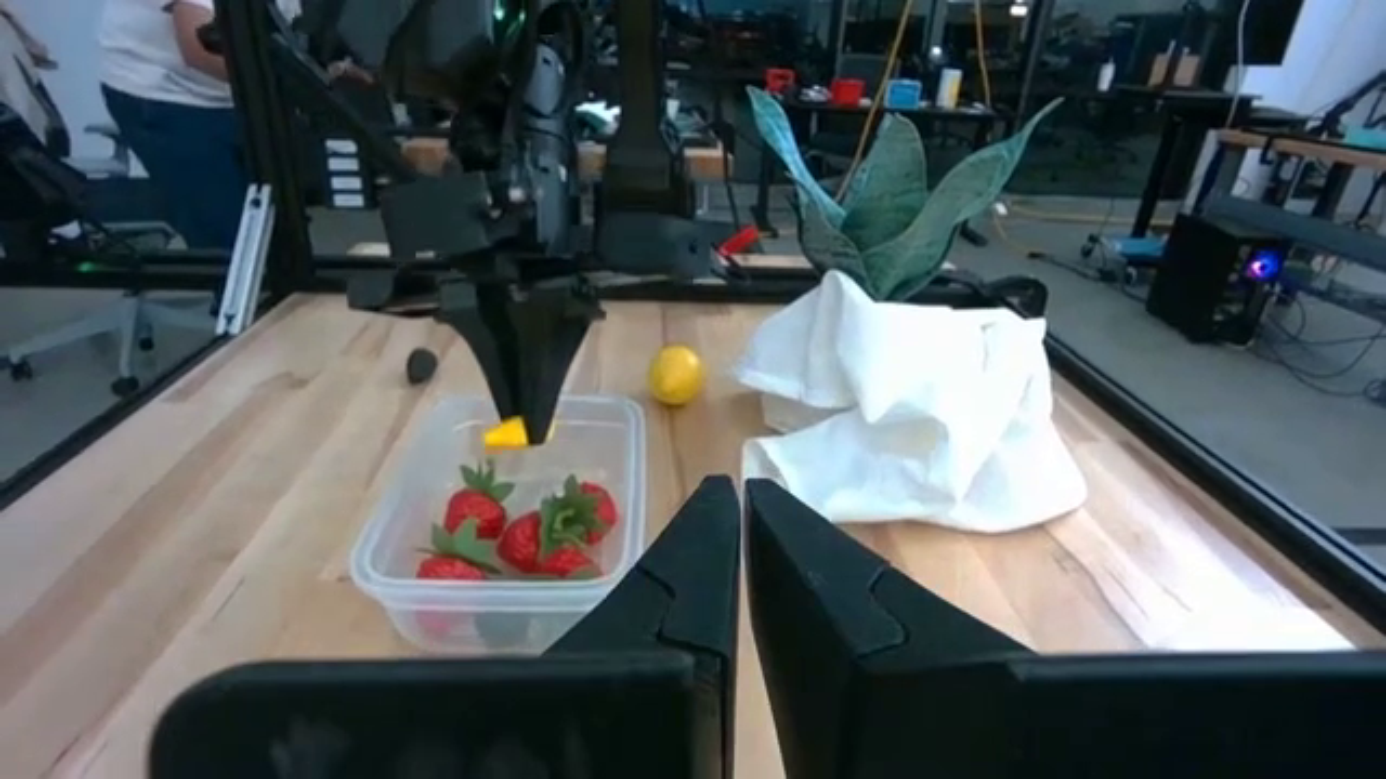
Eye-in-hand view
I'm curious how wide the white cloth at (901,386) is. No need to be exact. The white cloth at (901,386): about 18 cm.
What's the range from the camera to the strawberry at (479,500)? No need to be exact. It's 36 cm away.
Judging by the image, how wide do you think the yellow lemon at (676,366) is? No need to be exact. About 4 cm.
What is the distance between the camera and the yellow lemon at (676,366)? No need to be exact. About 51 cm from the camera.
